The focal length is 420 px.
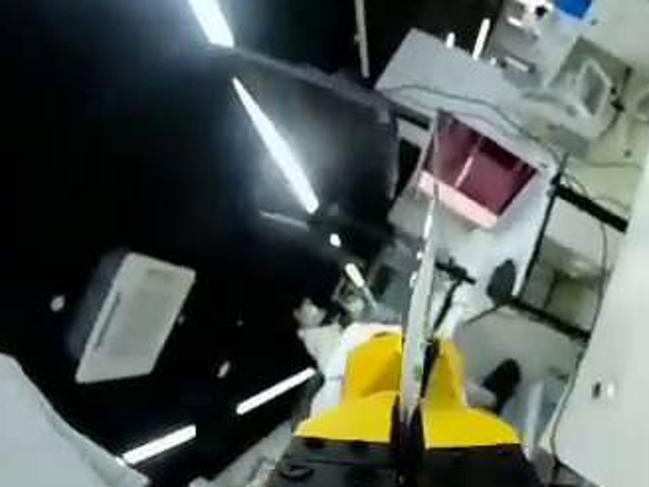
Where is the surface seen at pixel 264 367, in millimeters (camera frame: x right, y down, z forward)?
(-747, 1471, 4823)

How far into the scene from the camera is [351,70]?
4.118 meters

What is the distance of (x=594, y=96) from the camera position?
225.4 centimetres

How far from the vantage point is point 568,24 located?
2292mm

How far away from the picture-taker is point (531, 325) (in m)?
1.617

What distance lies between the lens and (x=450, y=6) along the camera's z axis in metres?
4.460

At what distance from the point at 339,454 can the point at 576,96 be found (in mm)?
2989

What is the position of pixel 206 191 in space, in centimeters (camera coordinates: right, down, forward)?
(-88.0, -37.0, 300.5)

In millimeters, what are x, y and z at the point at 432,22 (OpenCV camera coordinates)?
(1275, -2755, 4575)

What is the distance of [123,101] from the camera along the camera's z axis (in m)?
1.968

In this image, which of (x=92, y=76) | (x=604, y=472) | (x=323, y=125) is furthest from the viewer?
(x=92, y=76)

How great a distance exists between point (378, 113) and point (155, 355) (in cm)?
302.6

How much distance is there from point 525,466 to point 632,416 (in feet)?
1.226

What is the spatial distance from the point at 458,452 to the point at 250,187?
3491mm

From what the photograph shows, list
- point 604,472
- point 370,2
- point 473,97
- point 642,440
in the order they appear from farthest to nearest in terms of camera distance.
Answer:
1. point 473,97
2. point 370,2
3. point 604,472
4. point 642,440

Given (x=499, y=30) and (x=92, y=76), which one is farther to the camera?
(x=499, y=30)

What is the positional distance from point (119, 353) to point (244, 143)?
1798 mm

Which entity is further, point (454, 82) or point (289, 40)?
point (454, 82)

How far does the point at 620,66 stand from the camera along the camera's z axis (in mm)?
2128

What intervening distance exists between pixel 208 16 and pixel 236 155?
1.314 m

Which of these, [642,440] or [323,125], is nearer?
[642,440]

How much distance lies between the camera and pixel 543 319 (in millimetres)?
1509

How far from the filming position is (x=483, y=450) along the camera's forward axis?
0.250 ft
